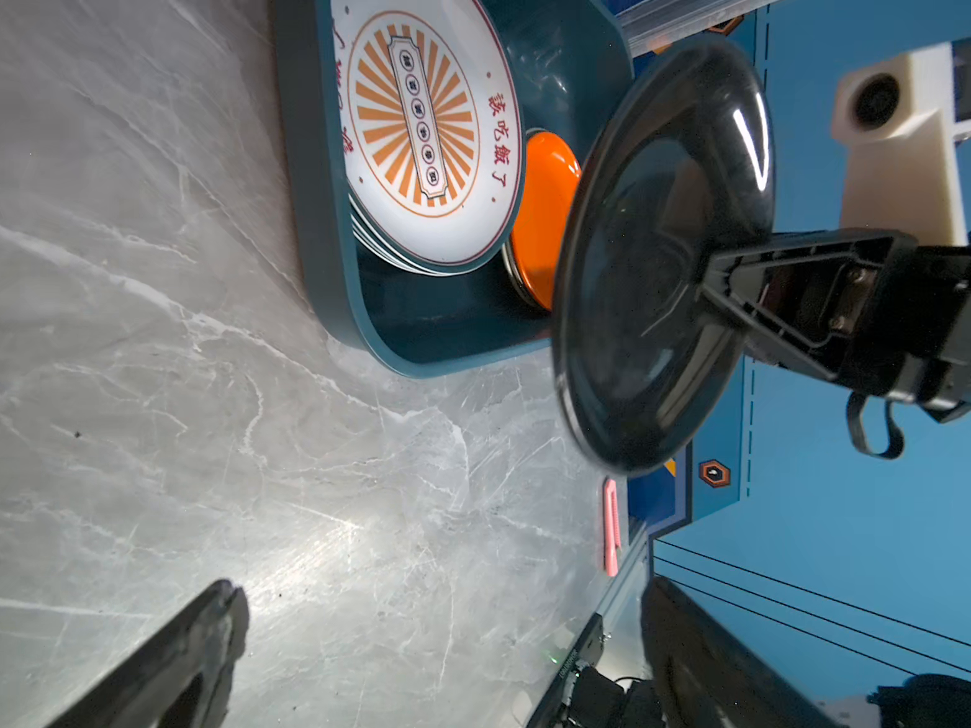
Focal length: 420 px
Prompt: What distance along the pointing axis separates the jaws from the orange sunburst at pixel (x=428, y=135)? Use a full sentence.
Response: Only counting the approach direction, the orange sunburst at pixel (x=428, y=135) is forward of the fingertip plane by 24.7 cm.

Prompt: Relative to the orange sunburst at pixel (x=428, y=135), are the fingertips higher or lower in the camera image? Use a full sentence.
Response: In the camera image, the fingertips appear lower than the orange sunburst at pixel (x=428, y=135).

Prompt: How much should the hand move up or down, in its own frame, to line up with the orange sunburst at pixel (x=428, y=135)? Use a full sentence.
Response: The TCP, moving up or down in the gripper's frame to center on the orange sunburst at pixel (x=428, y=135), needs to go 9.1 cm up.

